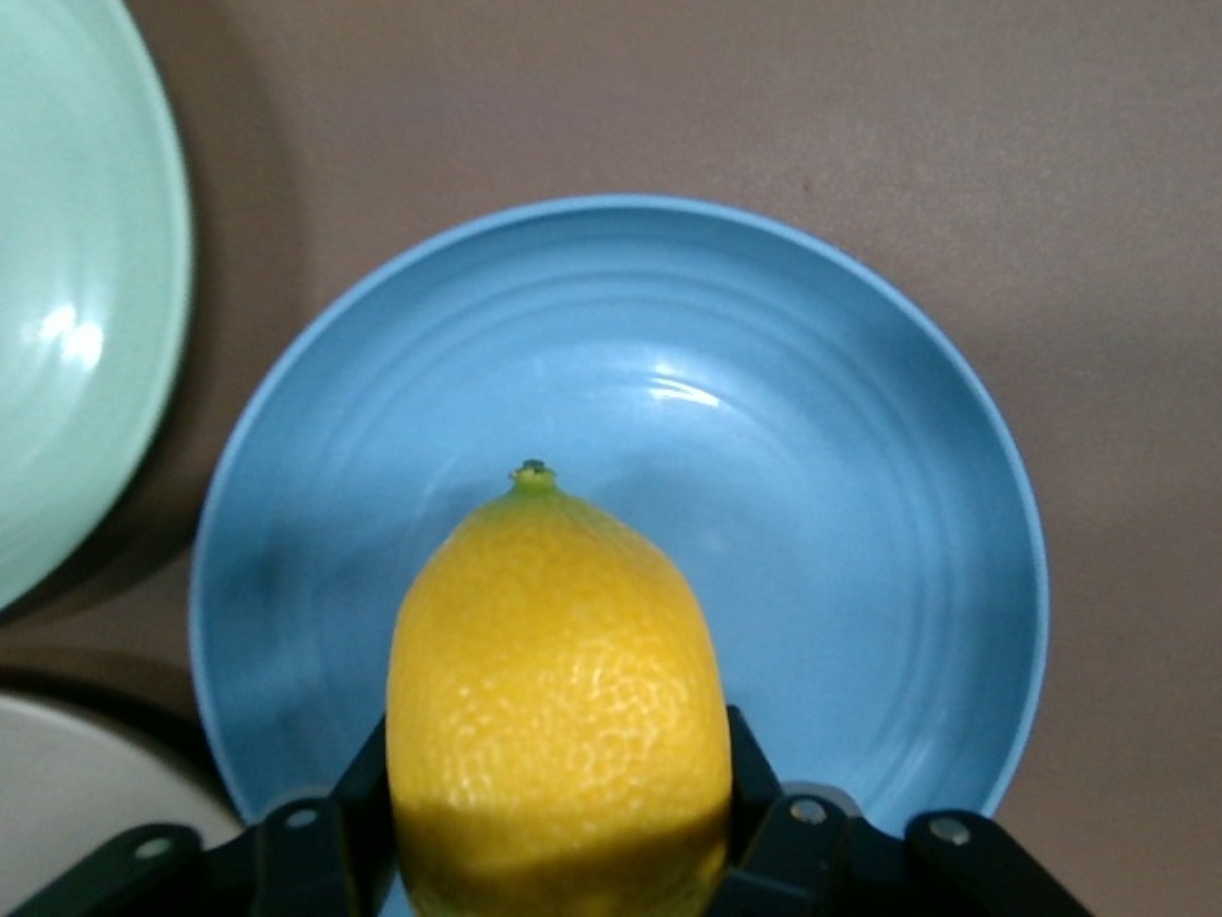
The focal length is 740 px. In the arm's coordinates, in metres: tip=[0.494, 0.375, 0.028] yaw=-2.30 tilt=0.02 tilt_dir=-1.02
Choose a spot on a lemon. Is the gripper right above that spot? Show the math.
Lemon: pixel (558, 734)
Spot straight below the gripper: (572, 685)
Error right in the image ≈ 0.002 m
Error up in the image ≈ 0.027 m, after correcting for the viewing angle (in raw pixels, the point is below the landing spot)
Image right, in the arm's axes = (cos(yaw), sin(yaw)) = (cos(-2.30), sin(-2.30)) = (-0.666, -0.746)
Image up, in the arm's axes = (-sin(yaw), cos(yaw)) = (0.746, -0.666)
Move = error right × image right + error up × image up = 0.002 × (-0.666, -0.746) + 0.027 × (0.746, -0.666) = (0.019, -0.019) m
Target = tip + move = (0.494, 0.375) + (0.019, -0.019) = (0.513, 0.356) m
Length of the move = √(0.019² + (-0.019)²) = 0.027 m
Lined up (within 0.02 m)? 0.027 ≥ 0.02, so no
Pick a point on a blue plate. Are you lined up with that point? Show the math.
Blue plate: pixel (718, 381)
Spot straight below the gripper: (572, 685)
Error right in the image ≈ 0.036 m
Error up in the image ≈ 0.077 m
Image right, in the arm's axes = (cos(yaw), sin(yaw)) = (cos(-2.30), sin(-2.30)) = (-0.666, -0.746)
Image up, in the arm's axes = (-sin(yaw), cos(yaw)) = (0.746, -0.666)
Move = error right × image right + error up × image up = 0.036 × (-0.666, -0.746) + 0.077 × (0.746, -0.666) = (0.033, -0.078) m
Target = tip + move = (0.494, 0.375) + (0.033, -0.078) = (0.527, 0.297) m
Length of the move = √(0.033² + (-0.078)²) = 0.085 m
Lined up (within 0.02 m)? 0.085 ≥ 0.02, so no
